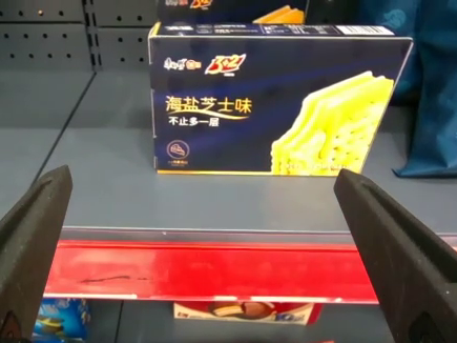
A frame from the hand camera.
<question>Length of the dark blue cracker box seen at (272,93) (longest side)?</question>
<answer>158 millimetres.</answer>
<question>depth of the dark blue cracker box seen at (272,93)</question>
<answer>229 millimetres.</answer>
<question>In the real world, how wide is the dark blue cracker box seen at (272,93)?</question>
<answer>107 millimetres.</answer>
